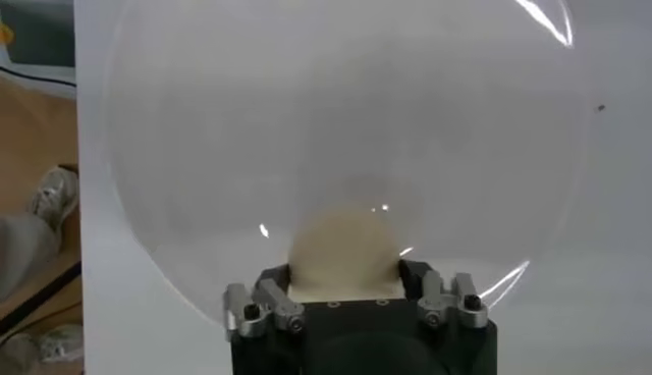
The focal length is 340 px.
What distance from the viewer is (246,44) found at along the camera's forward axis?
0.231m

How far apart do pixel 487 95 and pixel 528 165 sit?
0.061 m

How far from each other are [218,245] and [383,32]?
0.629 ft

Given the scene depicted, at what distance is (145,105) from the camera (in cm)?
22.7

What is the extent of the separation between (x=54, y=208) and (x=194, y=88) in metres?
0.986

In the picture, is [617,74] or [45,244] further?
[45,244]

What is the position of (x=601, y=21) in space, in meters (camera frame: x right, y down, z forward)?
(0.196, -0.122, 0.242)

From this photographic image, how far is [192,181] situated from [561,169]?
27.2 cm

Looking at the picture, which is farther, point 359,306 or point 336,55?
point 336,55

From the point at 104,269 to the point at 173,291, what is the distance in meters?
0.052

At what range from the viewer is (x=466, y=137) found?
24.6cm

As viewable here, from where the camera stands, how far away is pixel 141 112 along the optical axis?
0.228 meters

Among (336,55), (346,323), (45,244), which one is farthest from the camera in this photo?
(45,244)

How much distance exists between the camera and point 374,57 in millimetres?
237

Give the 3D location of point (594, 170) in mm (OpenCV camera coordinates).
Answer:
(199, -16, 252)

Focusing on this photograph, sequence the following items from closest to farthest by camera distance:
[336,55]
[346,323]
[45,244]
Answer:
[346,323], [336,55], [45,244]

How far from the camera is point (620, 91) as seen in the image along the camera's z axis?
0.248m

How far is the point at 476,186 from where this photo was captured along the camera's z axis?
250 mm

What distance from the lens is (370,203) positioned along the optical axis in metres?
0.248

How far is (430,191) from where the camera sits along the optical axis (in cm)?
24.9

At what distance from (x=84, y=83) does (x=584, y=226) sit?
1.249 ft

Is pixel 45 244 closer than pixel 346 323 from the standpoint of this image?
No

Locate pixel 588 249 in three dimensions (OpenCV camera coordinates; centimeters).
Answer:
(20.0, 4.5, 25.9)
